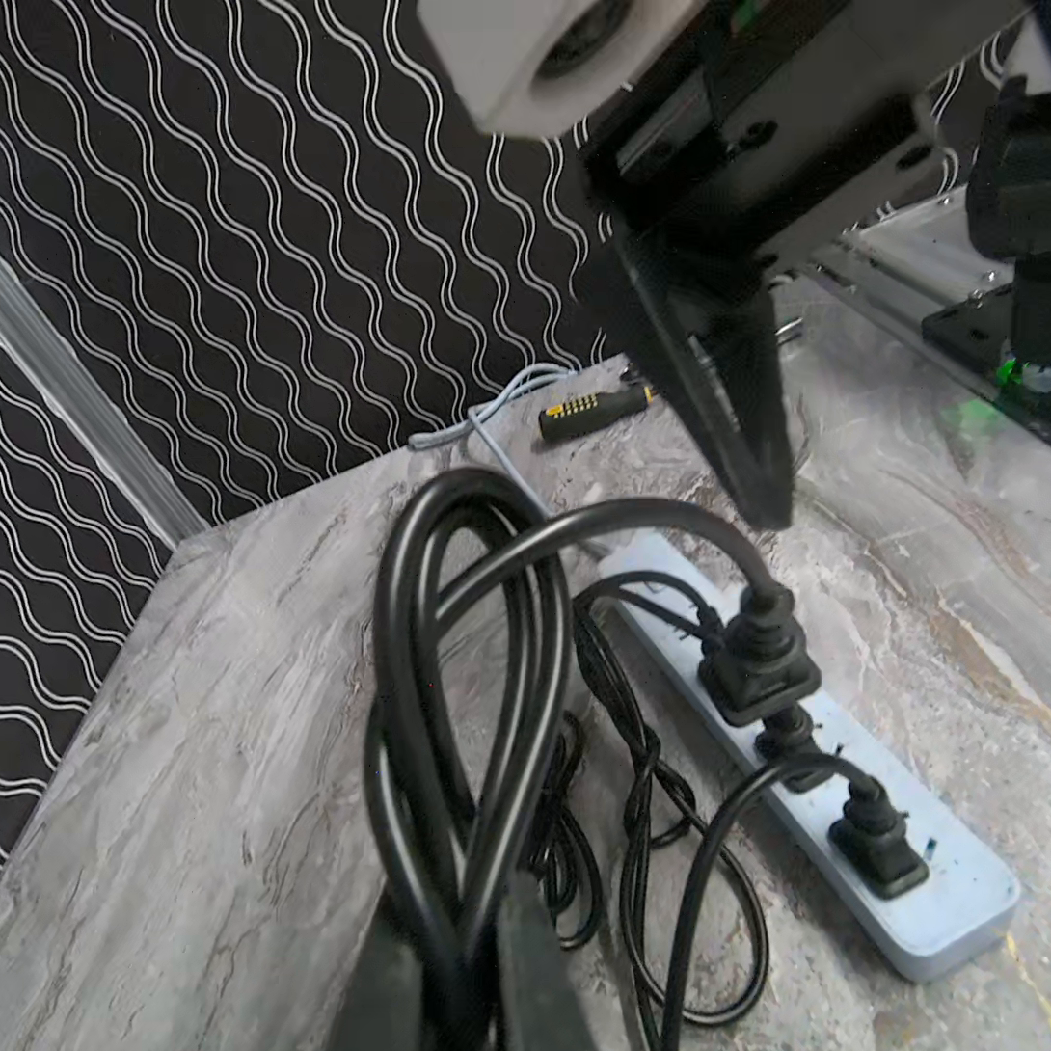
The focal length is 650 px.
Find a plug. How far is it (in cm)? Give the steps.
Position in the image: (872, 829)
Edge pixels: (847, 800), (911, 889)
Size in the image = sqrt((911 - 847)^2 + (889 - 800)^2) = 110 px
Real size: about 3.6 cm
Distance = focal length * real size / size in the image = 650 * 3.6 / 110 = 21.3 cm
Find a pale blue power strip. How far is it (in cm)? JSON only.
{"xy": [942, 922], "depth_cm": 20.6}
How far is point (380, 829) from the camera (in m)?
0.085
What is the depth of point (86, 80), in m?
0.568
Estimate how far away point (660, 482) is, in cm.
46.3
